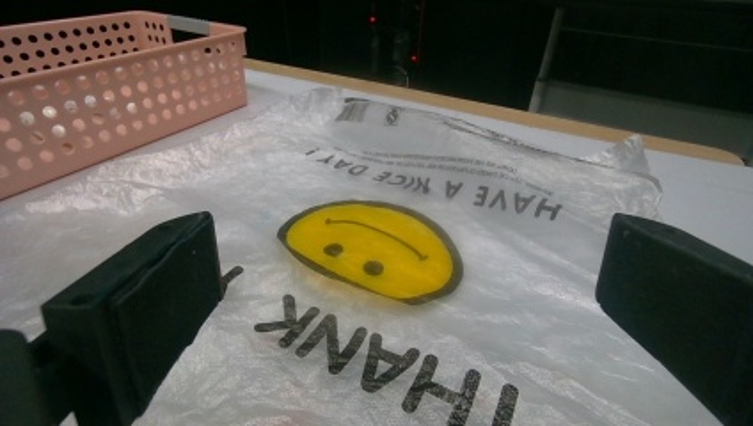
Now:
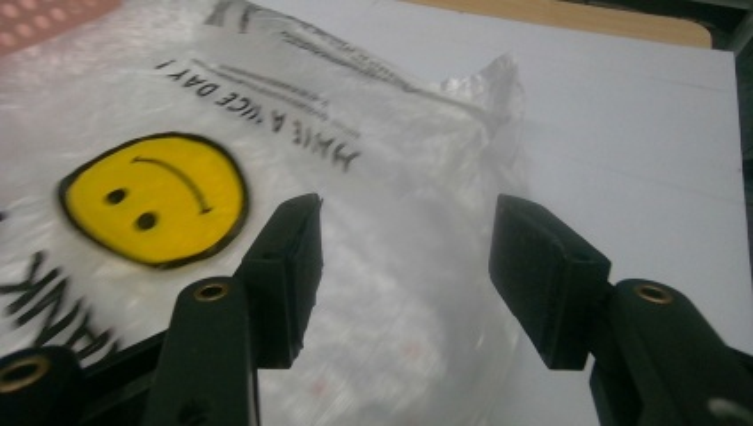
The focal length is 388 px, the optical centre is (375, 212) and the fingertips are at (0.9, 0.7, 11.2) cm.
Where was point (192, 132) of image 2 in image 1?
[367, 199]
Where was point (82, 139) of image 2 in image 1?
[263, 208]
